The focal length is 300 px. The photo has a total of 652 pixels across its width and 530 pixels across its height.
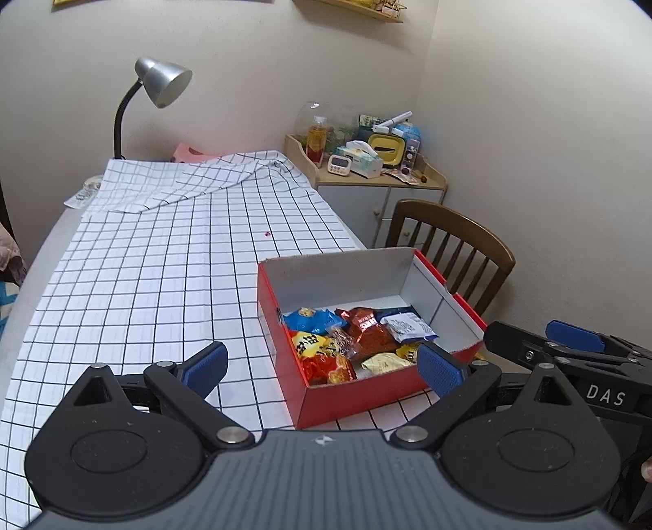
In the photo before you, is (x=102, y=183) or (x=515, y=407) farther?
(x=102, y=183)

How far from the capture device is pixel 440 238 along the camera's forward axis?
1.069 metres

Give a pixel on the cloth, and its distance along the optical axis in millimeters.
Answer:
[143,265], 526 millimeters

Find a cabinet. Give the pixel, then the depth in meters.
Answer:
(379, 192), 1.060 meters

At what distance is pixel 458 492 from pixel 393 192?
3.674 feet

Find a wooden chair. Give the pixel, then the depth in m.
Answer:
(457, 245), 1.016 m

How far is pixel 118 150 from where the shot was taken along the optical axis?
75.6 centimetres

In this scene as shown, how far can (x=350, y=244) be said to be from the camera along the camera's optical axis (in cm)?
71.2

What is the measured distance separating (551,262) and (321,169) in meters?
0.859

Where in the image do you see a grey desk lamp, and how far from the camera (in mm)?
[163,84], 608 mm

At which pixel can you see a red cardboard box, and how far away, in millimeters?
(355,398), 324 millimeters

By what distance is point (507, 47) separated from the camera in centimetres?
73.7

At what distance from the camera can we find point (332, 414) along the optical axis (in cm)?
33.9

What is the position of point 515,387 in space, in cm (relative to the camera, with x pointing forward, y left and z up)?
(8.3, -6.4, -3.9)

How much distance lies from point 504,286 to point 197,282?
3.320 ft

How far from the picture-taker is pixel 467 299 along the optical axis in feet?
3.238

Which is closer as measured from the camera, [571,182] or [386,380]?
[386,380]

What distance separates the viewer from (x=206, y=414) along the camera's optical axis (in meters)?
0.066

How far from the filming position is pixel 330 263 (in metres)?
0.474

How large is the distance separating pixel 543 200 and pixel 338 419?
3.053ft

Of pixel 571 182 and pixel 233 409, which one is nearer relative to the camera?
pixel 233 409

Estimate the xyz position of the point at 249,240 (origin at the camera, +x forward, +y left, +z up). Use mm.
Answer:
(656, 163, 69)
